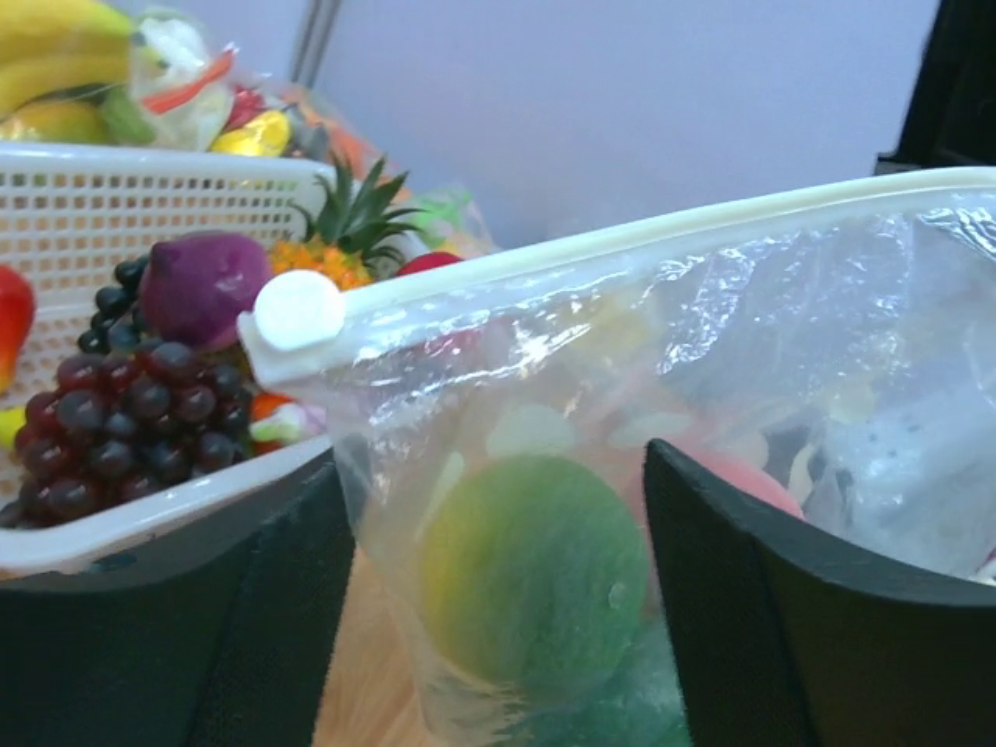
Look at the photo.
After mirroring the image top-to-bottom, is the white basket located at (81, 209) on the left or right side?
Options: right | left
left
Which vertical rule-of-thirds line is the pineapple located at (344, 248) nearer to: right or left?
Options: left | right
left
If the pineapple located at (344, 248) were shoved to the left across the picture, would it head toward the edge or the middle?
Options: the middle | the edge
the edge
